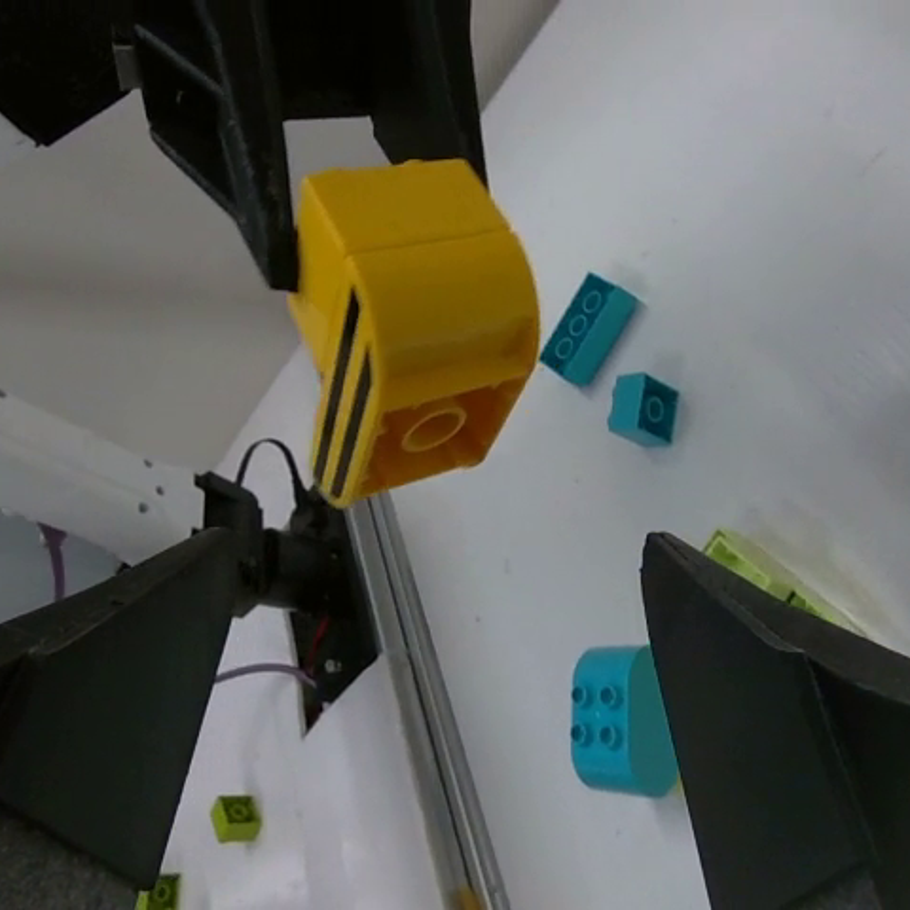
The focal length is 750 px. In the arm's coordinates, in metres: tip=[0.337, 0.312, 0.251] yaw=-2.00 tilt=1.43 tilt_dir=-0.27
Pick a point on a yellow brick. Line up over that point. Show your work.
Yellow brick: at (414, 313)
Spot straight below the gripper: (899, 690)
Gap right in the image ≈ 0.033 m (measured in the arm's xy plane; from this camera angle, the point appears left of the landing spot)
Gap up in the image ≈ 0.021 m
Image right, in the arm's axes = (cos(yaw), sin(yaw)) = (cos(-2.00), sin(-2.00)) = (-0.416, -0.909)
Image up, in the arm's axes = (-sin(yaw), cos(yaw)) = (0.909, -0.416)
Move = gap right × image right + gap up × image up = 0.033 × (-0.416, -0.909) + 0.021 × (0.909, -0.416) = (0.005, -0.039) m
Goal = tip + move = (0.337, 0.312) + (0.005, -0.039) = (0.342, 0.273) m
Length of the move = √(0.005² + (-0.039)²) = 0.039 m
Already lined up (within 0.02 m)? 0.039 ≥ 0.02, so no
